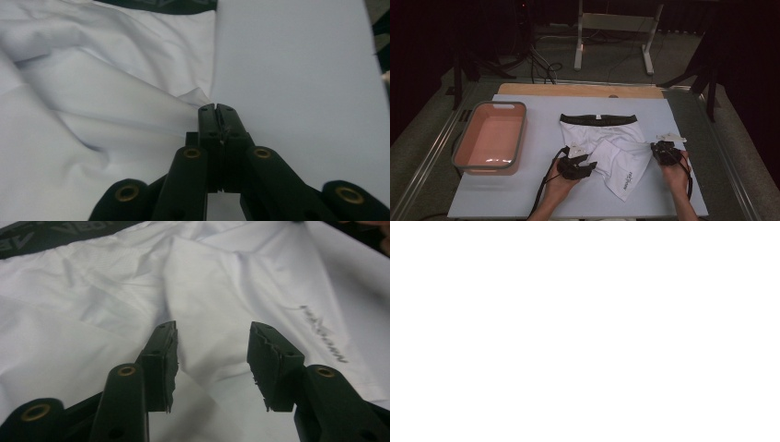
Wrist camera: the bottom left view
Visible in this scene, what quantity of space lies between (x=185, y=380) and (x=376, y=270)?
317 mm

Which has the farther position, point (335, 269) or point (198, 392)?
point (335, 269)

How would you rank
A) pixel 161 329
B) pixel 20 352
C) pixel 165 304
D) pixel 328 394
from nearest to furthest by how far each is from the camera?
pixel 328 394, pixel 161 329, pixel 20 352, pixel 165 304

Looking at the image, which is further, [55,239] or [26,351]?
[55,239]

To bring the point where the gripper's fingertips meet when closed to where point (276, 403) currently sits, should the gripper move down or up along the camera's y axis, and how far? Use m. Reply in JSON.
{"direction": "down", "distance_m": 0.020}

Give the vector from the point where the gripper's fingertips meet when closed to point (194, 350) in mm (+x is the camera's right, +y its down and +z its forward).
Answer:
(-10, 7, 39)

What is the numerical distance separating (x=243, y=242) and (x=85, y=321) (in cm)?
21.0

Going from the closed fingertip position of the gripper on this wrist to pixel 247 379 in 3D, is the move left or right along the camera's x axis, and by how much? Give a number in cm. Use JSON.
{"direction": "right", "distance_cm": 2.9}

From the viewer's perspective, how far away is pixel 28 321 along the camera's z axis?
5.63 inches

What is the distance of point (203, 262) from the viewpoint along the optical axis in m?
0.218

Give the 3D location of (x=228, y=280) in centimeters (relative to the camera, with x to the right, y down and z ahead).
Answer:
(3.5, -5.4, 20.9)

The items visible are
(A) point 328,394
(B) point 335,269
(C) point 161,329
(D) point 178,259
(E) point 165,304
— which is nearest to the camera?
(A) point 328,394

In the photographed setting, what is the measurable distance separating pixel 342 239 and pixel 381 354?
215 mm

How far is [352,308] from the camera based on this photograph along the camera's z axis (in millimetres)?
220

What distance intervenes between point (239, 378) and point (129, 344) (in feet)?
0.277

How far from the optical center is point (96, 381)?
129 mm

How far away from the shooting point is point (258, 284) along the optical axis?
0.216 meters

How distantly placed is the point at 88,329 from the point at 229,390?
0.112 metres

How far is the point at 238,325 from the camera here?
0.578 feet

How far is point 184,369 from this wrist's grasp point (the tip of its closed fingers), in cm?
4.0

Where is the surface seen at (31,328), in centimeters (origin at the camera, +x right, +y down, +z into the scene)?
(-11.6, -0.3, 14.1)

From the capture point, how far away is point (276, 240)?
27.4 cm

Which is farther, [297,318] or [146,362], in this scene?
[297,318]

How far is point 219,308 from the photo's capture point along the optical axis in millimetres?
185

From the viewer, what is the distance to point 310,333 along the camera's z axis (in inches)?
7.35

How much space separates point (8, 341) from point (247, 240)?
0.863 ft

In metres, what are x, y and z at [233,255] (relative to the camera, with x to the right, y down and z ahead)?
(0.045, -0.091, 0.236)
